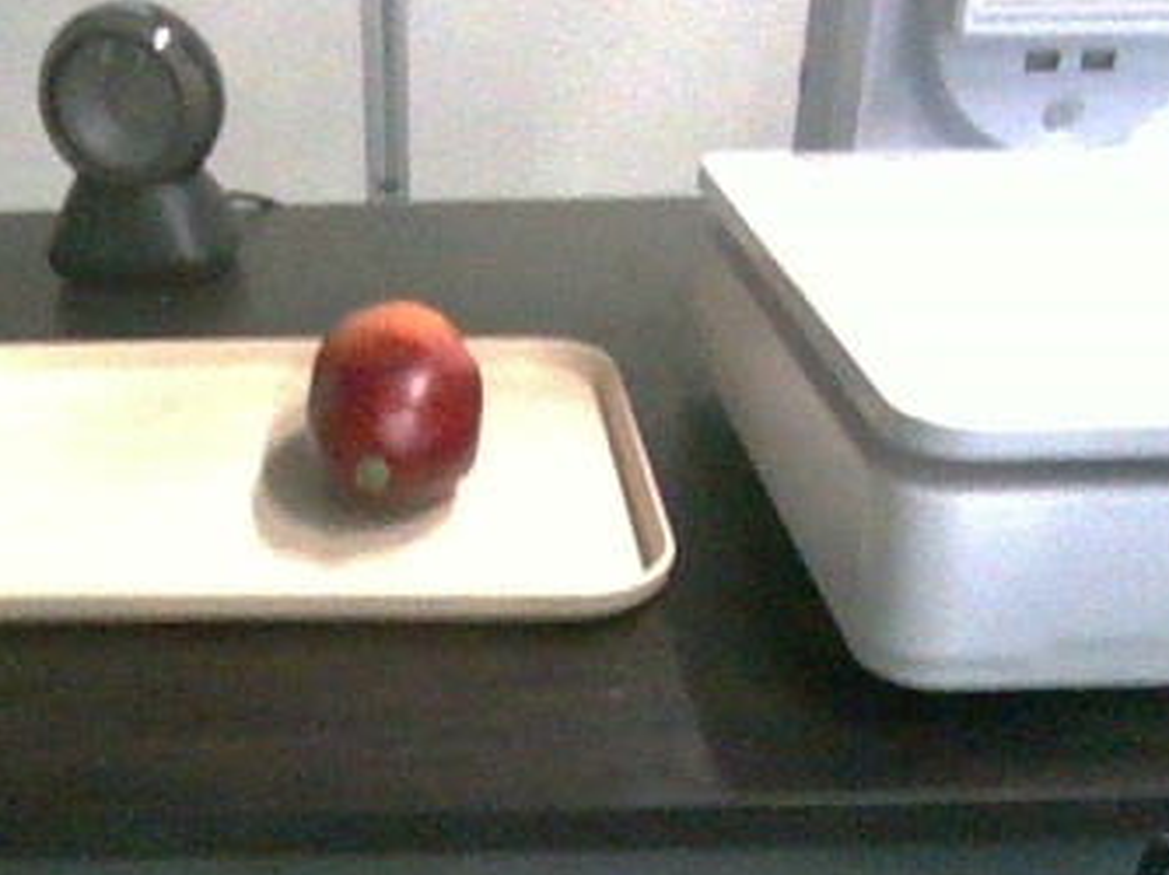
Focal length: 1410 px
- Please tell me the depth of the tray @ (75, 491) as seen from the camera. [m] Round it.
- 0.51 meters
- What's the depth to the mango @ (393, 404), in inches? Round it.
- 18 inches
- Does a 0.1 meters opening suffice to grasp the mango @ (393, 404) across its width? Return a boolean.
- true
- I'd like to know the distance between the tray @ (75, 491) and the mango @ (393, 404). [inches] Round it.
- 5 inches
